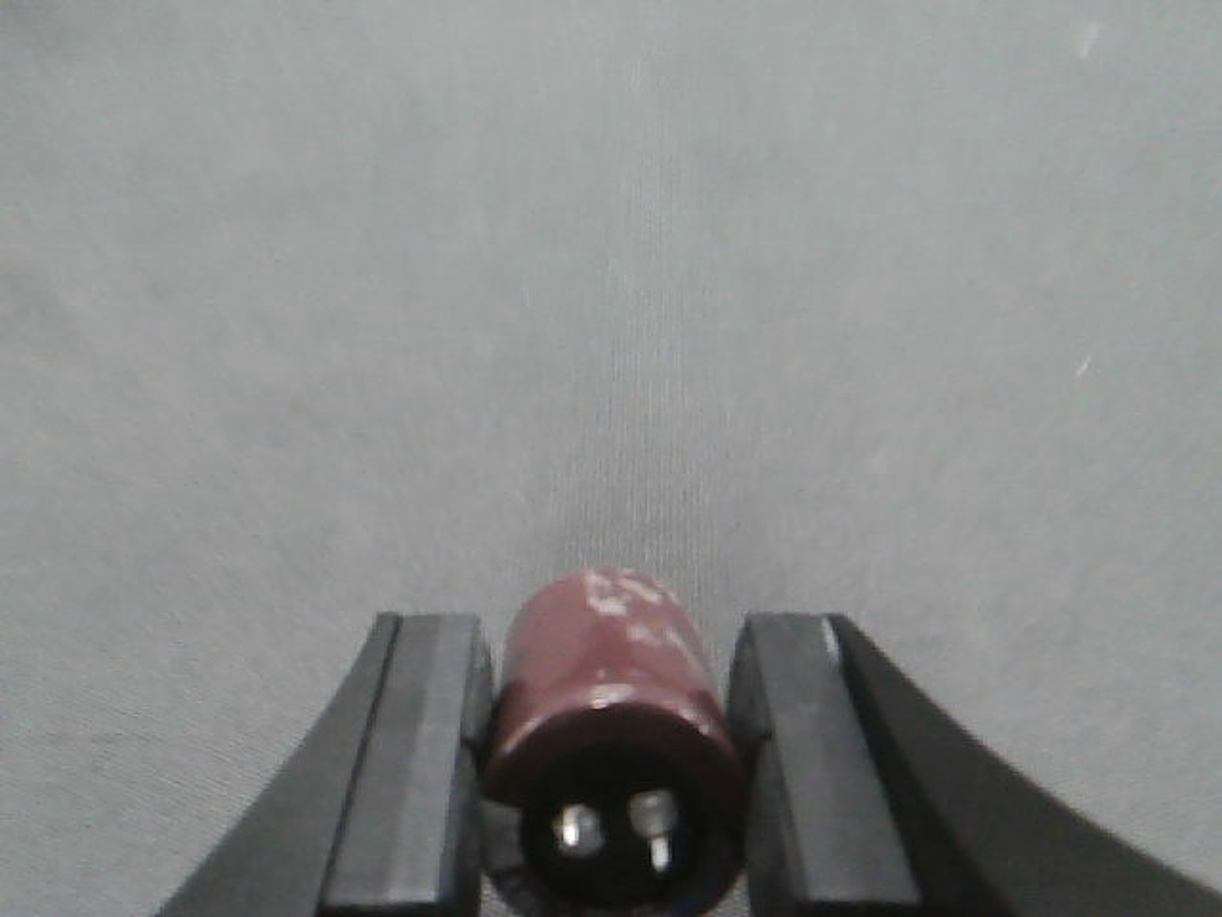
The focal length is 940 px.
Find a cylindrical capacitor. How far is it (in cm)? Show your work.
Position in the image: (613, 759)
Edge pixels: (493, 742), (730, 742)
Size in pixels = 730 - 493 = 237 px
True size: about 2.6 cm
Distance from the camera = focal length * true size / size in pixels = 940 * 2.6 / 237 = 10.3 cm
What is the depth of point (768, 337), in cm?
40.0
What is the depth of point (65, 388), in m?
0.382
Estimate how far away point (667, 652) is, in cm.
11.4
